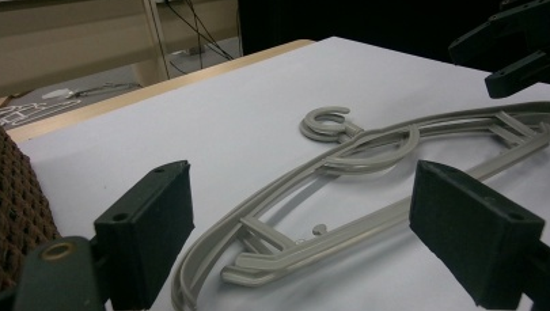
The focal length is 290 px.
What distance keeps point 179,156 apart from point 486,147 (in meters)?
0.335

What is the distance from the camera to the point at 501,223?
6.5 cm

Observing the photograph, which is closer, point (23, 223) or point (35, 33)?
point (23, 223)

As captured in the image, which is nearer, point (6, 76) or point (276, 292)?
point (276, 292)

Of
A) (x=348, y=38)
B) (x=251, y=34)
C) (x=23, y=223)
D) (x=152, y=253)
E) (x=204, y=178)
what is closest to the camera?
(x=152, y=253)

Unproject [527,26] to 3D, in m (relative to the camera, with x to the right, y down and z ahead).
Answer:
(0.229, -0.117, 0.263)

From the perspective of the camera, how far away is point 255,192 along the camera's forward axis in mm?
275

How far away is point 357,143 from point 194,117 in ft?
0.703

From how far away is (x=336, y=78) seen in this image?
1.563 feet

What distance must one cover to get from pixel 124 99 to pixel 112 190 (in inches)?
10.19

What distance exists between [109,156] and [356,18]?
1.061 m

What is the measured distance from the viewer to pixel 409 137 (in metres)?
0.307

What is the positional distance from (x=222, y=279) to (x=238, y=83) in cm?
33.9

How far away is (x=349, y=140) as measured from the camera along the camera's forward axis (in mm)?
303

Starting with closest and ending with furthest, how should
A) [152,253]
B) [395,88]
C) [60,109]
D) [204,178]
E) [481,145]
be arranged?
1. [152,253]
2. [204,178]
3. [481,145]
4. [395,88]
5. [60,109]

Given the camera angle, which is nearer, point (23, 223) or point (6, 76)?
point (23, 223)

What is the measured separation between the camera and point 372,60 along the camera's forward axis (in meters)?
0.533

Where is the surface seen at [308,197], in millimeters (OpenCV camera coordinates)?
(31, 38, 267)

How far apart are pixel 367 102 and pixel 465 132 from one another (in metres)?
0.127

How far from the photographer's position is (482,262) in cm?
7.0

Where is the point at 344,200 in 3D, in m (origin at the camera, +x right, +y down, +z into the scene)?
(0.062, 0.040, 0.263)

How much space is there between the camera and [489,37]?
281 mm

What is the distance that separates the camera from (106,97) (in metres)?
1.907
